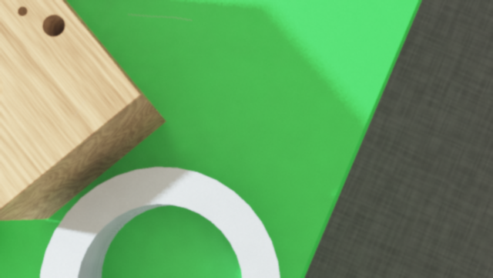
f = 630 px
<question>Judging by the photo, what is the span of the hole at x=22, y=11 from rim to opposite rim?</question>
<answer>roughly 0.004 meters</answer>
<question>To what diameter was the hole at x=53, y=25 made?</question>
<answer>roughly 0.010 meters</answer>
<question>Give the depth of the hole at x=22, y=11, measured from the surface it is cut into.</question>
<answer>roughly 0.004 meters</answer>
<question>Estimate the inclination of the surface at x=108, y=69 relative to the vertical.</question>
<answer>roughly 90 deg</answer>
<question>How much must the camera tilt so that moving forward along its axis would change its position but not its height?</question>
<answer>roughly 83 deg</answer>
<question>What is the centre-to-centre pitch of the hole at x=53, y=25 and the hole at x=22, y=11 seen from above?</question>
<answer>roughly 0.015 meters</answer>
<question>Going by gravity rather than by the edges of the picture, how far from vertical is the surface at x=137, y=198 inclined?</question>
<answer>roughly 90 deg</answer>
